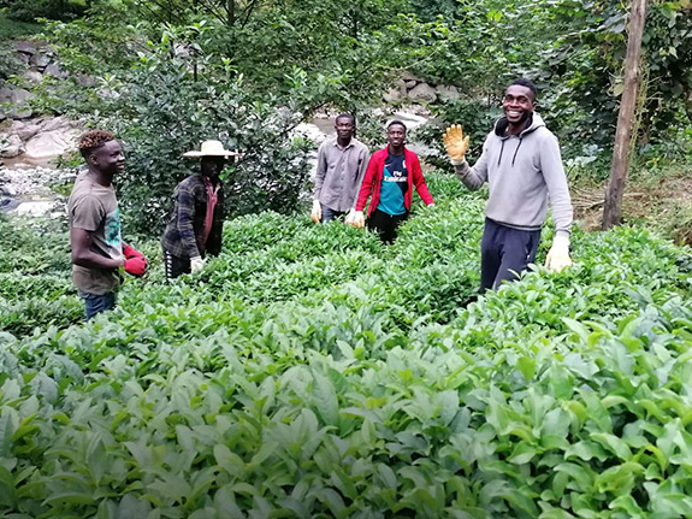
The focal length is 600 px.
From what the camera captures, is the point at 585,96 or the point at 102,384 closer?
the point at 102,384

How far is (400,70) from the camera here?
13075 millimetres

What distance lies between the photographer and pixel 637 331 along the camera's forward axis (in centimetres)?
248

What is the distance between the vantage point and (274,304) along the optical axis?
408 centimetres

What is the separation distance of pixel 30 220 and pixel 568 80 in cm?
994

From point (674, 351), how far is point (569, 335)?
40 centimetres

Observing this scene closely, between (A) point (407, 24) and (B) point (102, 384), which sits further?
(A) point (407, 24)

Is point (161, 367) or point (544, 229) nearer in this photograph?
point (161, 367)

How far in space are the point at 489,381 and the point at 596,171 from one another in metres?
8.19

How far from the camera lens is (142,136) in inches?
377

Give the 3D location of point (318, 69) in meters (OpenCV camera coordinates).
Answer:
(-0.54, -3.72, 11.85)

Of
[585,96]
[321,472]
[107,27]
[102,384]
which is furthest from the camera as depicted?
[107,27]

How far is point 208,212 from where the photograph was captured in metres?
5.47

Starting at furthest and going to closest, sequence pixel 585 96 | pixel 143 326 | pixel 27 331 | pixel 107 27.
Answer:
pixel 107 27 > pixel 585 96 > pixel 27 331 > pixel 143 326

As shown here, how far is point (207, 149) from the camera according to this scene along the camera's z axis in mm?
5320

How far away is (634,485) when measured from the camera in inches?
62.1

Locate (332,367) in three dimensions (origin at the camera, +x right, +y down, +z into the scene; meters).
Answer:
(-0.05, 0.41, 2.27)

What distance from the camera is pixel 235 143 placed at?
9.79 m

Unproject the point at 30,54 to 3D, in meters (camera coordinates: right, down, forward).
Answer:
(-14.10, -9.16, 27.44)

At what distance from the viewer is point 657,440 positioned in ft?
5.21

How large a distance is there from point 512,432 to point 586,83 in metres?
8.65

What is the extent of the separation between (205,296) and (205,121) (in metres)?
5.77

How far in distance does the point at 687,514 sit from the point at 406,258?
14.4 feet
